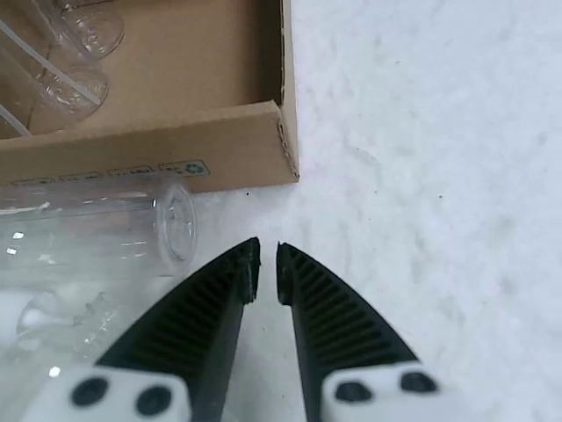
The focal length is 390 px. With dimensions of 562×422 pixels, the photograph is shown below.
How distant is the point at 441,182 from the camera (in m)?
0.172

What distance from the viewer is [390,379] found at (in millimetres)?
80

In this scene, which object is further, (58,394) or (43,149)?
(43,149)

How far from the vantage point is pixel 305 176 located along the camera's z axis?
184 millimetres

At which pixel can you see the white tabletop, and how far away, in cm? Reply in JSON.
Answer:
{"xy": [438, 175], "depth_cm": 17.4}

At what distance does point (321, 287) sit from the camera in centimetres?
11.6

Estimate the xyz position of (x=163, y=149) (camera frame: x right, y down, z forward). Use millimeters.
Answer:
(-47, -23, 147)

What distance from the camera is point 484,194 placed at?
0.167 metres

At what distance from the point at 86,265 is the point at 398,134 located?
0.156m

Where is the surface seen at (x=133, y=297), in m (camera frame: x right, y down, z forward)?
(-0.068, 0.038, 0.174)

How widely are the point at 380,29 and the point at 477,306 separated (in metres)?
0.153

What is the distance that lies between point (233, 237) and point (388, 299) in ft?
0.234

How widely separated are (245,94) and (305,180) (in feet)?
0.211

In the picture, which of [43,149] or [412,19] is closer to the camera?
[43,149]

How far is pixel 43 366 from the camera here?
16.7cm

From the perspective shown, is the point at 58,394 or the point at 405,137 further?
the point at 405,137

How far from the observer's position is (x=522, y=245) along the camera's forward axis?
0.155m

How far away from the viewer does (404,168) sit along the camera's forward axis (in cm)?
17.8
